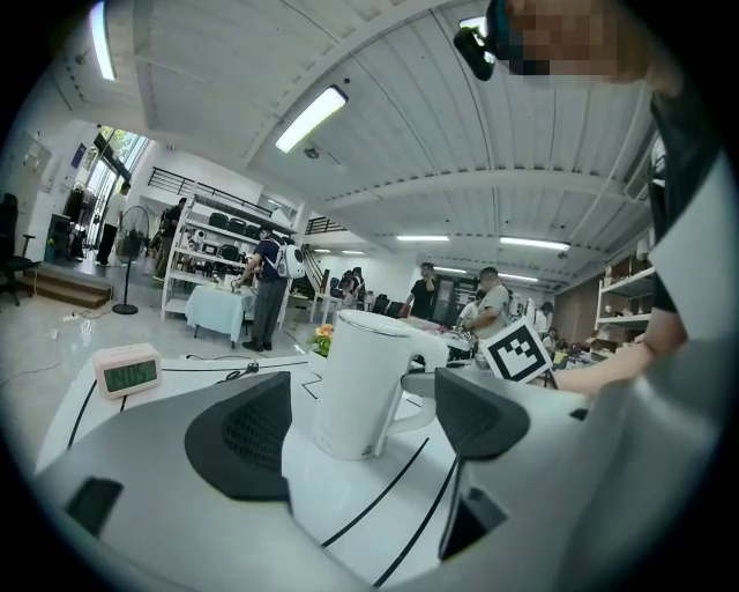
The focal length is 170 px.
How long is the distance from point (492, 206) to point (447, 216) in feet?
2.91

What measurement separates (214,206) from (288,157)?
55.07 inches

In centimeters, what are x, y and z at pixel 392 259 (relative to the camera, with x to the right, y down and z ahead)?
(77.8, -95.8, 528.5)

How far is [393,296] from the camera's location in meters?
5.25

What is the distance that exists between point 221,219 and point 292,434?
2.97 meters

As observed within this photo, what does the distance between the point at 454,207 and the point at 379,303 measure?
11.442 feet

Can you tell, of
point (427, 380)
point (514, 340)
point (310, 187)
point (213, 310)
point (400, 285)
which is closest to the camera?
point (514, 340)

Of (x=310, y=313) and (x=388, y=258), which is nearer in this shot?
(x=310, y=313)

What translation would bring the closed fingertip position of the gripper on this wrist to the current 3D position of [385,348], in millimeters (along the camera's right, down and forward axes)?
(17, 25, 116)

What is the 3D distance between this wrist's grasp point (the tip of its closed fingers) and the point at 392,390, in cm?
15.6

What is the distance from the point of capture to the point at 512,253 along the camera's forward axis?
338.8 centimetres

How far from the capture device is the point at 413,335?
24.3cm

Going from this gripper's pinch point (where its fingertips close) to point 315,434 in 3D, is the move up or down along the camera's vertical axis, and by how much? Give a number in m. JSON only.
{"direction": "down", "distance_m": 0.196}

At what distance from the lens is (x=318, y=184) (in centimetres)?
297.8

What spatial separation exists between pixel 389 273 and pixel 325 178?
3282 millimetres

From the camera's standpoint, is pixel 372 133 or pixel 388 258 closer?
pixel 372 133

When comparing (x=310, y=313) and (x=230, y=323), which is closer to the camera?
(x=230, y=323)

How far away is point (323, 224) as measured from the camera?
547.4 centimetres

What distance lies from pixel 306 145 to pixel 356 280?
2.60 meters

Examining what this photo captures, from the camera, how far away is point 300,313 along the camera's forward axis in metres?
4.12

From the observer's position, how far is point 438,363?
230mm

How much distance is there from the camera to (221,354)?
1.51 m

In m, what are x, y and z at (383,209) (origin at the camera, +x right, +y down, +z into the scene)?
(0.354, -1.670, 3.400)

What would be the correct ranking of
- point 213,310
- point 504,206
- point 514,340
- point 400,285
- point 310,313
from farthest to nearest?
point 400,285 → point 310,313 → point 504,206 → point 213,310 → point 514,340

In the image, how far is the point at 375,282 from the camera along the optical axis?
5477 mm

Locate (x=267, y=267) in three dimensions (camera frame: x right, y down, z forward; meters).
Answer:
(-1.154, -0.265, 1.854)

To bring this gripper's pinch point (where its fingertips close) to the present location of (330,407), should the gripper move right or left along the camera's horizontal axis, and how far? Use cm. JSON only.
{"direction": "left", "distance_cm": 6.3}
